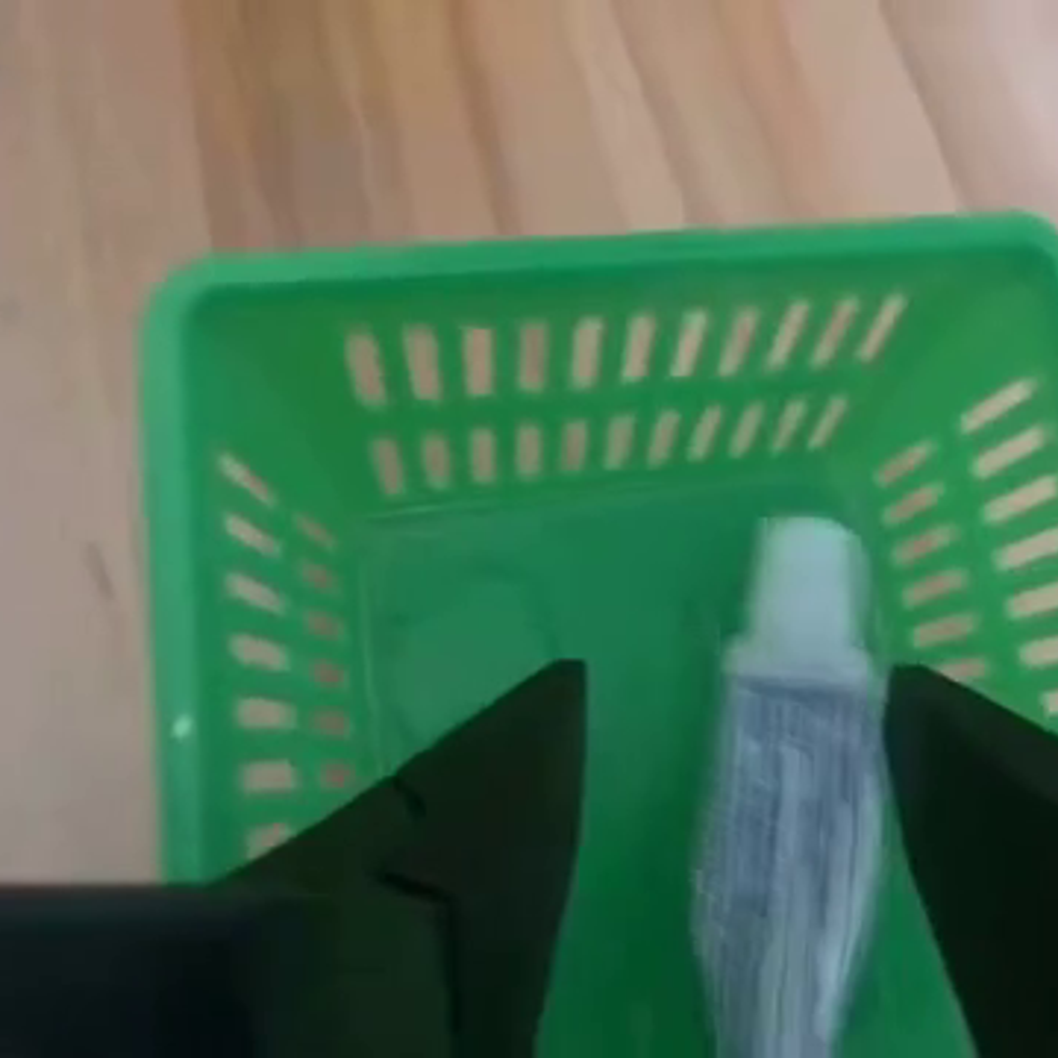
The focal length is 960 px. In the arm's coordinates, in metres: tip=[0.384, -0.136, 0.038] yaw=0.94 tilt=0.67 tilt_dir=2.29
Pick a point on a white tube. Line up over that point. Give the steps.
White tube: at (780, 771)
Spot straight below the gripper: (709, 718)
Error right in the image: about 0.009 m
Error up in the image: about -0.007 m
Image right, in the arm's axes = (cos(yaw), sin(yaw)) = (cos(0.94), sin(0.94)) = (0.590, 0.808)
Image up, in the arm's axes = (-sin(yaw), cos(yaw)) = (-0.808, 0.590)
Move = error right * image right + error up * image up = 0.009 * (0.590, 0.808) + (-0.007) * (-0.808, 0.590) = (0.011, 0.003) m
Goal = tip + move = (0.384, -0.136) + (0.011, 0.003) = (0.395, -0.133) m
Length of the move = sqrt(0.011^2 + 0.003^2) = 0.011 m
Already lined up (within 0.02 m)? 0.011 < 0.02, so yes
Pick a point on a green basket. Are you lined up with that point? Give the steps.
Green basket: at (612, 442)
Spot straight below the gripper: (709, 718)
Error right in the image: about -0.014 m
Error up in the image: about 0.041 m
Image right, in the arm's axes = (cos(yaw), sin(yaw)) = (cos(0.94), sin(0.94)) = (0.590, 0.808)
Image up, in the arm's axes = (-sin(yaw), cos(yaw)) = (-0.808, 0.590)
Move = error right * image right + error up * image up = -0.014 * (0.590, 0.808) + 0.041 * (-0.808, 0.590) = (-0.041, 0.013) m
Goal = tip + move = (0.384, -0.136) + (-0.041, 0.013) = (0.343, -0.123) m
Length of the move = sqrt((-0.041)^2 + 0.013^2) = 0.043 m
Lined up (within 0.02 m)? 0.043 >= 0.02, so no
